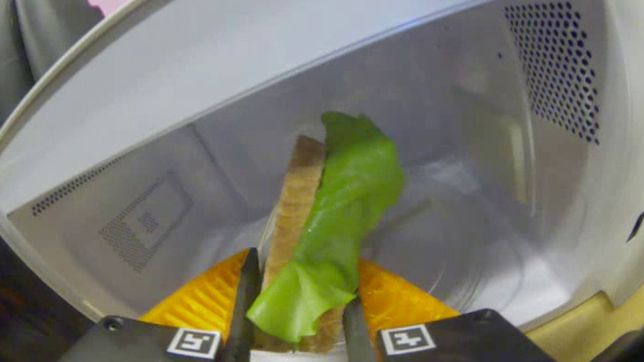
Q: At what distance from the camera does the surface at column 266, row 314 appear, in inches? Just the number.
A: 3.5
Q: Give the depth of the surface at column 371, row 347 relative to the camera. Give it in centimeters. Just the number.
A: 7.3
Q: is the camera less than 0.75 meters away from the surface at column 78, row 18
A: Yes
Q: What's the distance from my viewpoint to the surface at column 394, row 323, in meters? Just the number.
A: 0.080
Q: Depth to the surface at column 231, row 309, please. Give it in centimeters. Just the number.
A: 8.8
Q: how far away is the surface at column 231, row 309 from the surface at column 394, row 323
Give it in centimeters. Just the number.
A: 5.2
